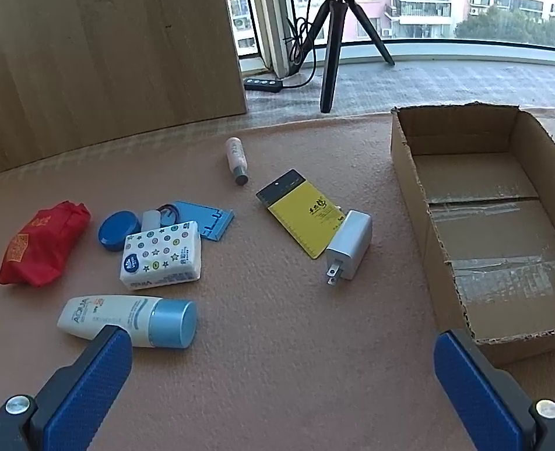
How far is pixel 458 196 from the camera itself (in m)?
0.335

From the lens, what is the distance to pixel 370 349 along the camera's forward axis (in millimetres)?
257

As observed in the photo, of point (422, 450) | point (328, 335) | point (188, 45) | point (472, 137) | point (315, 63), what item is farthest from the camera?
point (315, 63)

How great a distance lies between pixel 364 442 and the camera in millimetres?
211

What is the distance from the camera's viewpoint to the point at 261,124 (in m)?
0.482

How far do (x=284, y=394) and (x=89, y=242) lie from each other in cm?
28.4

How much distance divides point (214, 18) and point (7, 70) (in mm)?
371

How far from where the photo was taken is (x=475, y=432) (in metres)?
0.072

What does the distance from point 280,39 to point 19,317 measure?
0.537 metres

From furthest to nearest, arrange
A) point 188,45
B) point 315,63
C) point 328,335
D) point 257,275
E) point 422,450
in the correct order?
point 315,63, point 188,45, point 257,275, point 328,335, point 422,450

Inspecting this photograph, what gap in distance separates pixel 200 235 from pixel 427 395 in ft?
0.836

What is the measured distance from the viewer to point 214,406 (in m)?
0.246

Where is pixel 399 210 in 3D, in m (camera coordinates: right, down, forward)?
(0.120, -0.015, 0.343)

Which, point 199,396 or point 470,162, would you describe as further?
point 470,162

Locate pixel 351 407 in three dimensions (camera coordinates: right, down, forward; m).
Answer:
(0.052, 0.130, 0.230)

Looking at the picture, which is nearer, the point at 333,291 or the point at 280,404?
the point at 280,404

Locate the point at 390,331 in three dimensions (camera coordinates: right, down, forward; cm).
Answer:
(8.8, 8.3, 26.4)

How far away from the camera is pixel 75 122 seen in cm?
50.7

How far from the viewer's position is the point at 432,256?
0.852 ft

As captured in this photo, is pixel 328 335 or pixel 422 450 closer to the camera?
pixel 422 450

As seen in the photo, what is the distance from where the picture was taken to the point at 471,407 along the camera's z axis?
76mm

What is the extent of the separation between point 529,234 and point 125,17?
0.564m

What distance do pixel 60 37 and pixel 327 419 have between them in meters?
0.589
